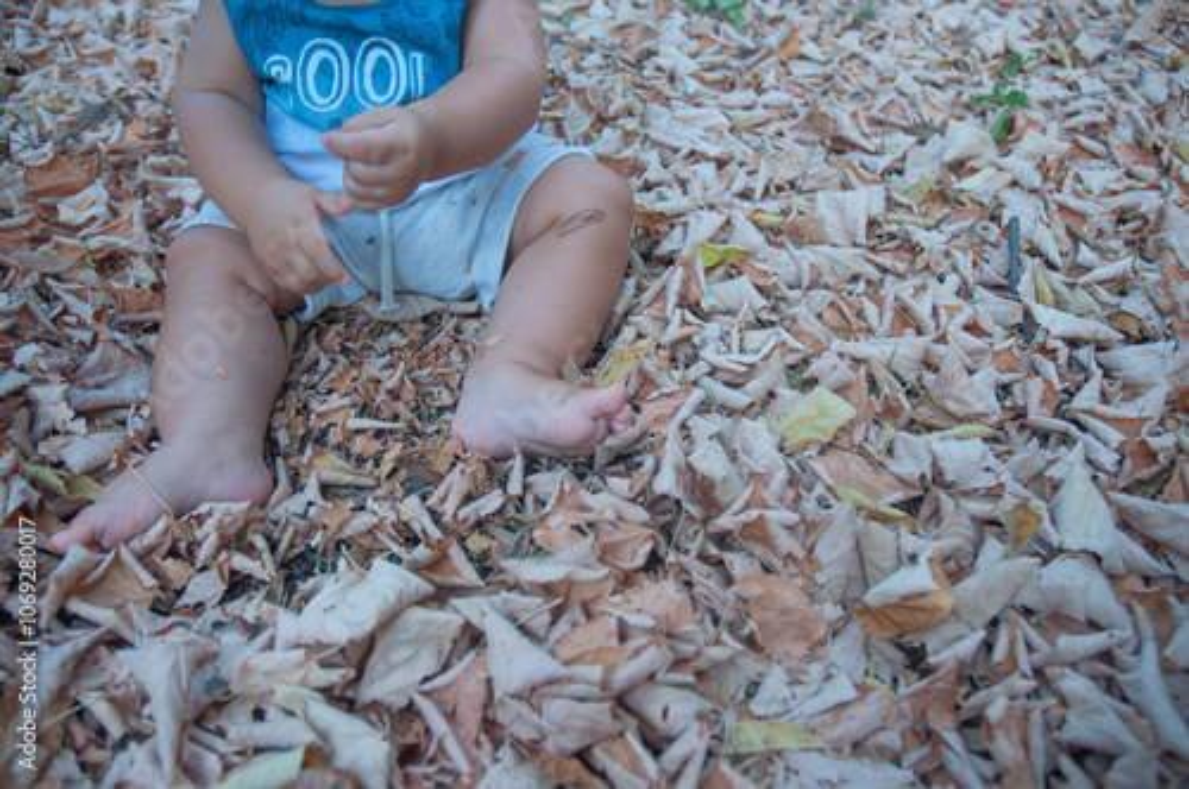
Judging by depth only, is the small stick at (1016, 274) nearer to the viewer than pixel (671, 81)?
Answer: Yes
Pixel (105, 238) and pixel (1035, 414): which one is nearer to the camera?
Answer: Pixel (1035, 414)
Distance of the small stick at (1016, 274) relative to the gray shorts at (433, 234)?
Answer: About 319 mm
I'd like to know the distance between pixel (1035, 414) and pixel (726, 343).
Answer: About 151 mm
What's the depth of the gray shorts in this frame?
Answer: About 518 mm
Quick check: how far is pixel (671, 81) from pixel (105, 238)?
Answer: About 393 mm
